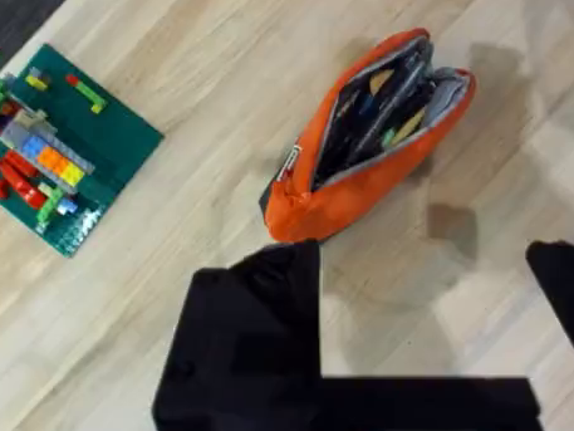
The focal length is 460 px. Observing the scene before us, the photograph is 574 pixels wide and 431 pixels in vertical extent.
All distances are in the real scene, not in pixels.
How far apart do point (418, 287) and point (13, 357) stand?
42.4 centimetres

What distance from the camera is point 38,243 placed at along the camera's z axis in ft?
1.620

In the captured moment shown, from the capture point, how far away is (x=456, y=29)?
453 millimetres

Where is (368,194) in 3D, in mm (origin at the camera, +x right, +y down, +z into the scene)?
(72, -19, 398)

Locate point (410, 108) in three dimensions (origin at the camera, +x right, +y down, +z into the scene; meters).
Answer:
(0.116, -0.101, 0.424)

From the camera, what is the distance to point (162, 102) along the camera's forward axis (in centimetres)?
48.3

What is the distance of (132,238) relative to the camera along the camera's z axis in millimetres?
484

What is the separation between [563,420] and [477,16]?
0.414 metres

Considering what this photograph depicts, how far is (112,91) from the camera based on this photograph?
48.9 cm

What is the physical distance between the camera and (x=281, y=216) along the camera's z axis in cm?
39.4

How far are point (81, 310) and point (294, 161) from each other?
27.5 centimetres

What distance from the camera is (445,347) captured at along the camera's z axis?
1.477 ft

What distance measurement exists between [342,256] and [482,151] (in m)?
0.178

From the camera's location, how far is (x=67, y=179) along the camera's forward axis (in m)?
0.420

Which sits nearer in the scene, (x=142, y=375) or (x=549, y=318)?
(x=549, y=318)

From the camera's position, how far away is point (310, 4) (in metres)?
0.469

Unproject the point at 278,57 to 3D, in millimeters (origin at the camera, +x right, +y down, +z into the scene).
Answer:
(-8, -162, 472)

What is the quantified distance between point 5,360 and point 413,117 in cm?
48.1

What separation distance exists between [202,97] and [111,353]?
0.280 meters

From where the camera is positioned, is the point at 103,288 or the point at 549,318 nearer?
the point at 549,318
